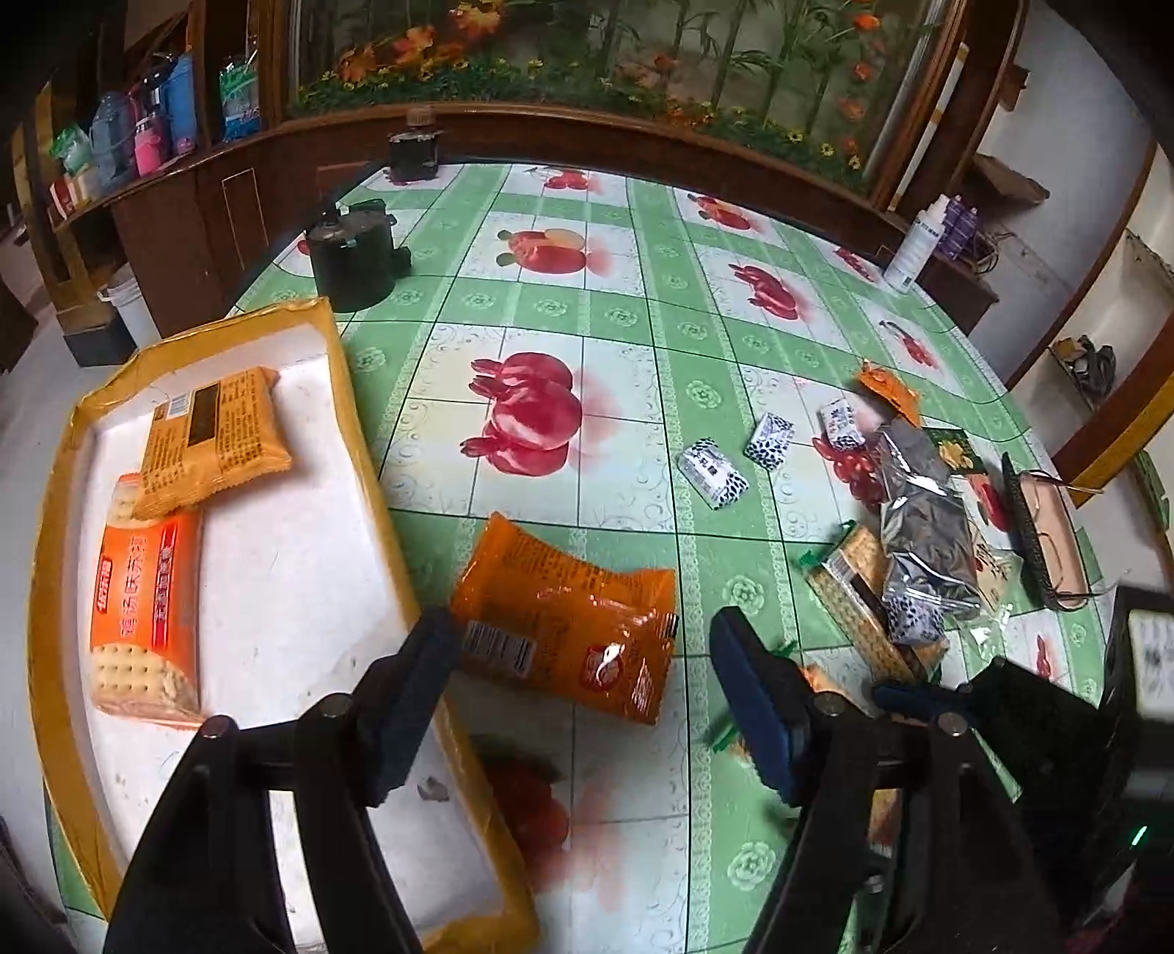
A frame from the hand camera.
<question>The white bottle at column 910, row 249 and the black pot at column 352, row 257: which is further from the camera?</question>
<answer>the white bottle</answer>
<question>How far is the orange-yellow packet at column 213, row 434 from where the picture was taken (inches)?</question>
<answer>roughly 5.8 inches</answer>
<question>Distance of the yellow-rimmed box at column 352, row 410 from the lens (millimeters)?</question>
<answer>roughly 163 millimeters</answer>
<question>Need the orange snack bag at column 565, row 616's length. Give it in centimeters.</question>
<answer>roughly 9.0 centimeters</answer>
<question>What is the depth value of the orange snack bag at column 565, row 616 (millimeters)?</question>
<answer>roughly 166 millimeters</answer>
